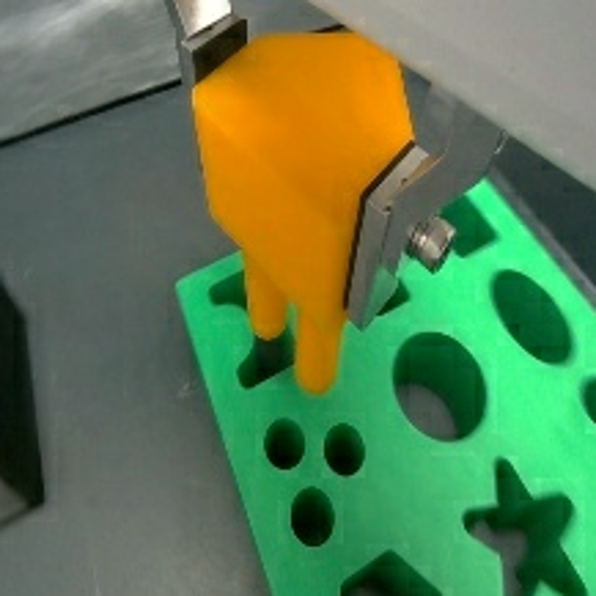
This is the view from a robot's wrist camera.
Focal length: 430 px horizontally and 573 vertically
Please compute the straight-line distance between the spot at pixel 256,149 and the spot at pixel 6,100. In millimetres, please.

395 millimetres

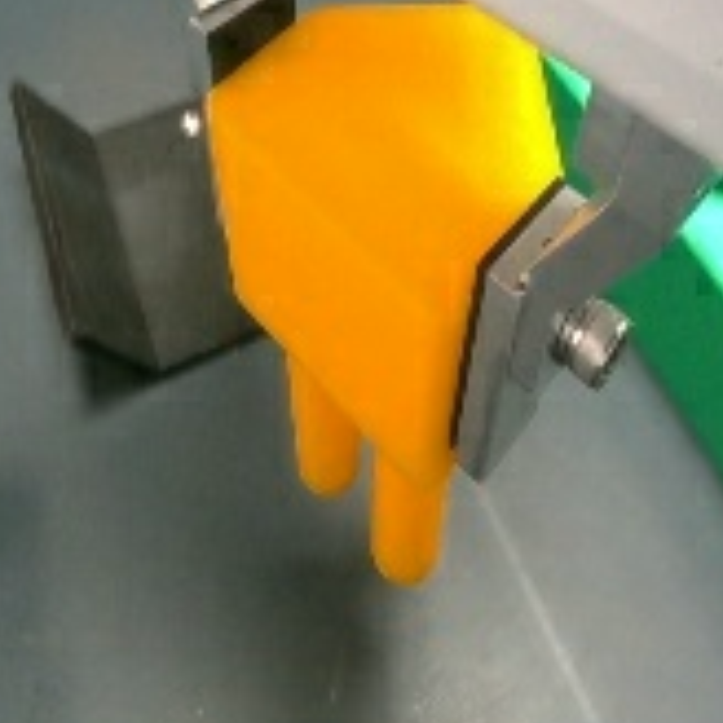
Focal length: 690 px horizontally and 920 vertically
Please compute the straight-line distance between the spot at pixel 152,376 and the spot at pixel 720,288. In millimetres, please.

218 millimetres

